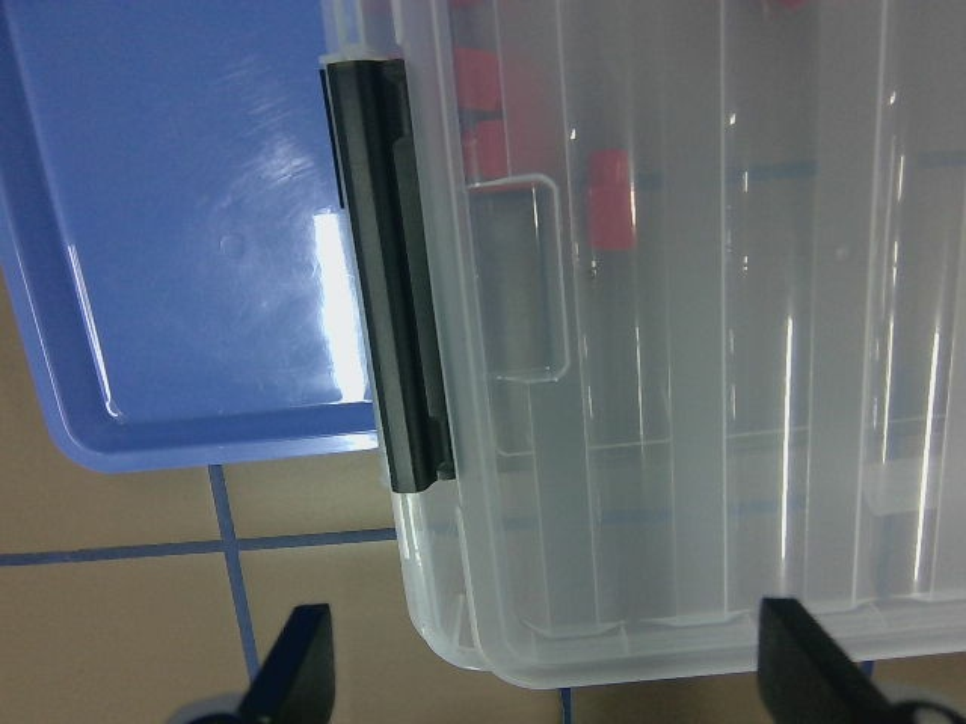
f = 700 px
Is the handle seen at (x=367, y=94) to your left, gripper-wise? Yes
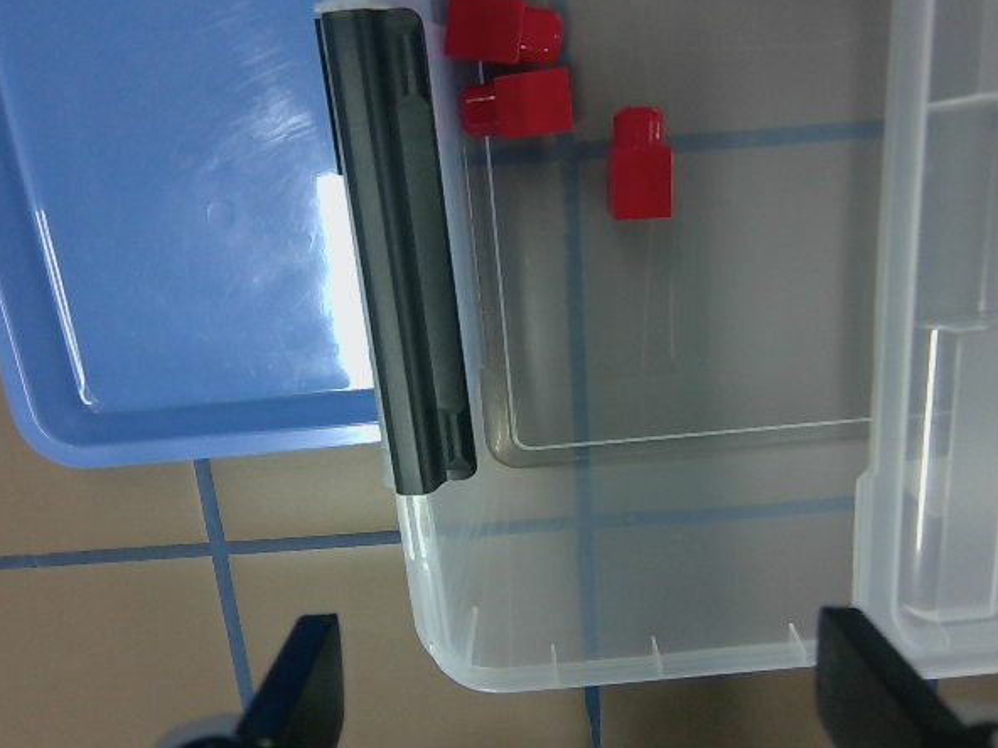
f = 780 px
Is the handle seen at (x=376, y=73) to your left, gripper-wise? Yes
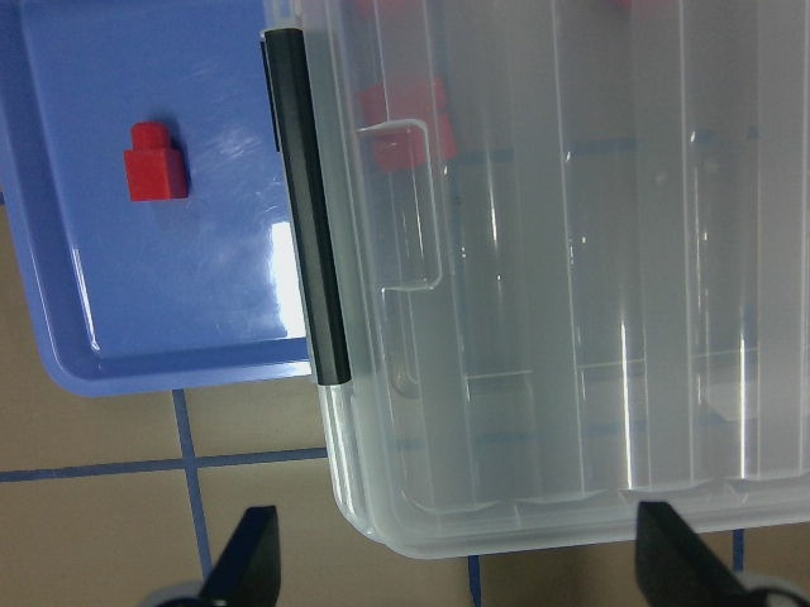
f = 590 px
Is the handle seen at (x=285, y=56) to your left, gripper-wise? Yes
